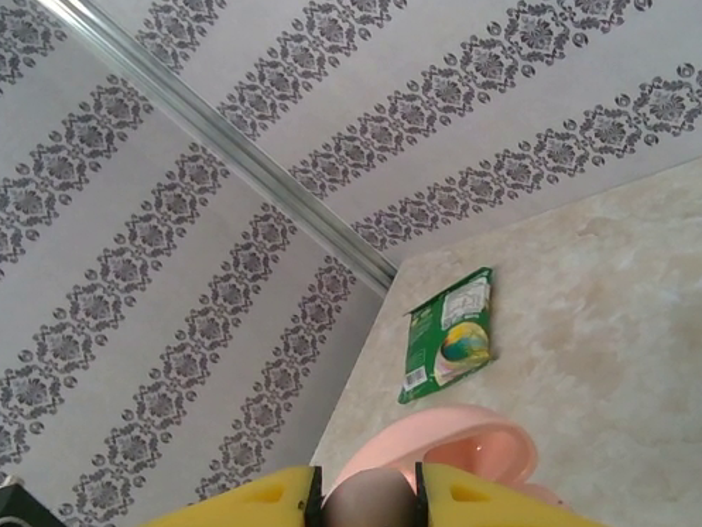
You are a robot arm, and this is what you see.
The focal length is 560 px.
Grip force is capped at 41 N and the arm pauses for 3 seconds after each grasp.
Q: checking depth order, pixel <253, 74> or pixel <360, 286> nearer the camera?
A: In the depth comparison of pixel <253, 74> and pixel <360, 286>, the closer one is pixel <253, 74>.
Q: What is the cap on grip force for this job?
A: The grip force is capped at 41 N.
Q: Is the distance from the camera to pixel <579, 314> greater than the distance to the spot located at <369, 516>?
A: yes
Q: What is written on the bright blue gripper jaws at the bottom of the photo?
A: The gripper jaws are yellow, not blue, and no writing can be seen on them.
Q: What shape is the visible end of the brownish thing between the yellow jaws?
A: rounded, like a dome
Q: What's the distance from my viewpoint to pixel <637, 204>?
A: The distance from the camera to pixel <637, 204> comes out to 58.2 centimeters.
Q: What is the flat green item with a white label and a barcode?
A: a packet
